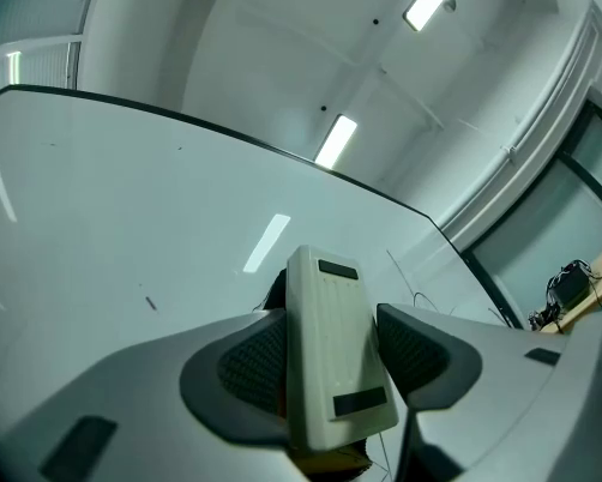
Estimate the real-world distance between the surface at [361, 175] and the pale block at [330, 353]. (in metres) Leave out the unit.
2.629

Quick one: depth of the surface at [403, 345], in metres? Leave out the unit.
0.068

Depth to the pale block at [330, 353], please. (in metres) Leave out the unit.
0.079

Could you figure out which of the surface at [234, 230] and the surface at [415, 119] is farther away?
surface at [415, 119]

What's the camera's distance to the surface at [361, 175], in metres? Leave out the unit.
2.366

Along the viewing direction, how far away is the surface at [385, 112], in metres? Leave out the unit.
1.626

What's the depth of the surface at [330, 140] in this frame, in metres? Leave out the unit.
1.392

